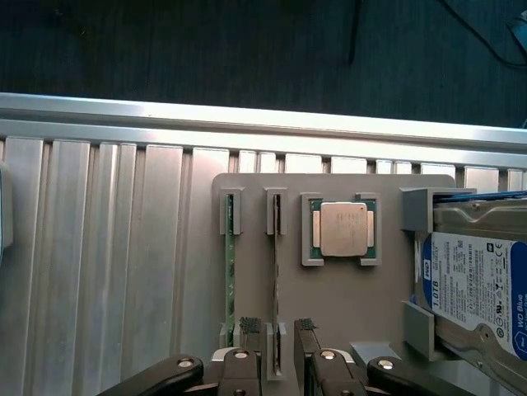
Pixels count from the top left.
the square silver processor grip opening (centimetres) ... 3.7
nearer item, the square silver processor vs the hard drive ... hard drive
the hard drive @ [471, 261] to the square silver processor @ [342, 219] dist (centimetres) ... 9.2
